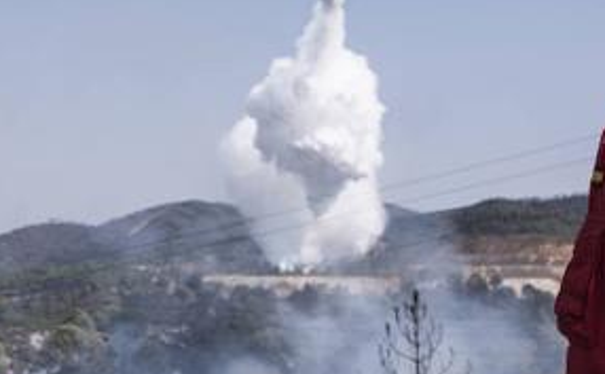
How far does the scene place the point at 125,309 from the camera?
69500mm

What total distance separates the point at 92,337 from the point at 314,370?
1120 centimetres

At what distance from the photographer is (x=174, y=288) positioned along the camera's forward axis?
75994 mm

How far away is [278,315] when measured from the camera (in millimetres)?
67937

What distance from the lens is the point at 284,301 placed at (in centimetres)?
7141

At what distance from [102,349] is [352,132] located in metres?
26.5

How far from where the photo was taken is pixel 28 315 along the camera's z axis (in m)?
71.3

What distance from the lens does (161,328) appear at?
65.1 m

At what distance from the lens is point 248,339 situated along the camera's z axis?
61797 mm

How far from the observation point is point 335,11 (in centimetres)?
6235

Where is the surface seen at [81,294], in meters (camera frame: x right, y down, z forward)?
(-13.65, 6.66, 76.02)

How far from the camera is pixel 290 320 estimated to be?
67675mm

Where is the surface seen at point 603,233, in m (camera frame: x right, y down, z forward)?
(0.64, 0.10, 2.64)

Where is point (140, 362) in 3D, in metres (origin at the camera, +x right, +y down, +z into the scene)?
(-7.87, 8.54, 59.70)
